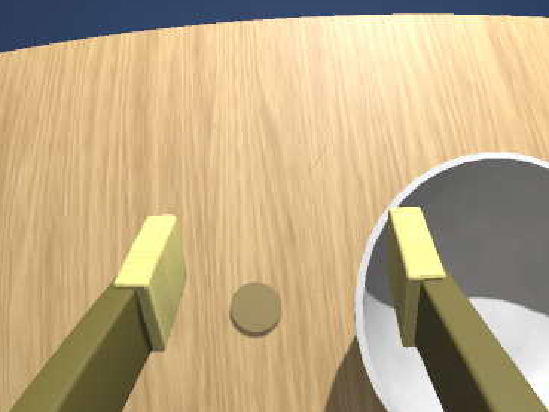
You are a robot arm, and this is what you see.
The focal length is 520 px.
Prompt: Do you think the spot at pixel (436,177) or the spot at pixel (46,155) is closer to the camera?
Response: The spot at pixel (436,177)

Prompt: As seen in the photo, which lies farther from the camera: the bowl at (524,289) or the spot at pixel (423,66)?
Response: The spot at pixel (423,66)

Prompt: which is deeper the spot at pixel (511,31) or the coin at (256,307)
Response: The spot at pixel (511,31)

